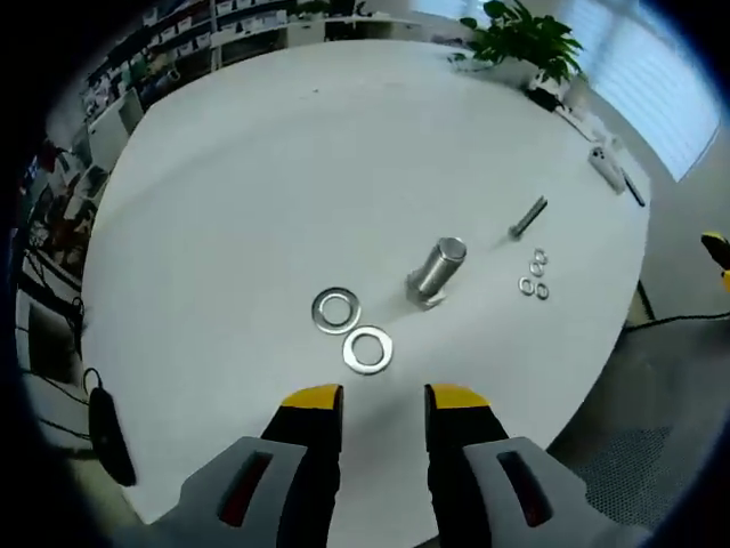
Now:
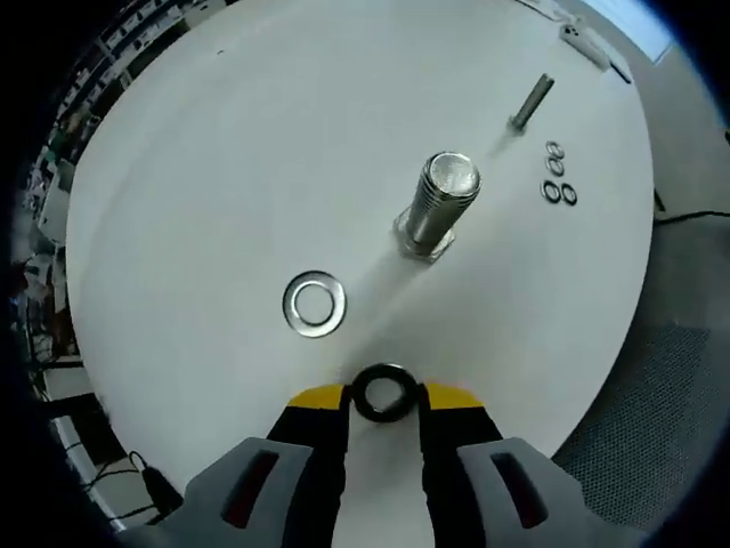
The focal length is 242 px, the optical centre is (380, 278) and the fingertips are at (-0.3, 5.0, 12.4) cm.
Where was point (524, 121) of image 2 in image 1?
[521, 230]
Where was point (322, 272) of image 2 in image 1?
[348, 291]
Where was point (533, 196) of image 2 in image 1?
[511, 287]
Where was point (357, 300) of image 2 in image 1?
[369, 318]
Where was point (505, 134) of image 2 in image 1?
[504, 237]
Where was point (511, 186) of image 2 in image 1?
[496, 275]
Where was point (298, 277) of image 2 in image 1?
[330, 289]
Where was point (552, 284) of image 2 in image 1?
[511, 352]
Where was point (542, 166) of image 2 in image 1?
[525, 266]
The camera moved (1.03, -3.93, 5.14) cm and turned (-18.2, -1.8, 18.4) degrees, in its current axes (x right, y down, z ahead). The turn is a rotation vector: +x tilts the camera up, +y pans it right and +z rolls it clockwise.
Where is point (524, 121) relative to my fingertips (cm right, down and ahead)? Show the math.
Match in image 1: (521, 230)
Lens distortion: too large to triangulate
Estimated depth ≈ 13.4 cm
Right of the camera ≈ 11.1 cm
Down from the camera ≈ -12.1 cm
Offset = (right, down, depth) − fingertips = (11.1, -12.1, 13.4) − (-0.3, 5.0, 12.4) = (11.4, -17.1, 1.0) cm
Between the fingers? no
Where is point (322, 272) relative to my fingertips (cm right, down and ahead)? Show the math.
Match in image 1: (348, 291)
Lens distortion: small
Corrected for the turn = (348, 291) rotated by (18.2, 1.8, -18.4) degrees = (348, 223)
Shift in y = 223 − 272 = -49 px
Pixels from centre = 223 − 278 = -55 px
Depth = (focal length × move down − pixels from centre × move ahead) / shift = (242 × (-3.93) − (-55) × 5.14) / (-49) = (-951.06 − (-282.7)) / (-49) = -668.36 / (-49) = 13.6 cm
Right of the camera = (x − centre x) × depth / focal length = (322 − 380) × 13.6 / 242 = -3.3 cm
Down from the camera = (y − centre y) × depth / focal length = (272 − 278) × 13.6 / 242 = -0.3 cm
Offset = (right, down, depth) − fingertips = (-3.3, -0.3, 13.6) − (-0.3, 5.0, 12.4) = (-3.0, -5.3, 1.2) cm
Between the fingers? no
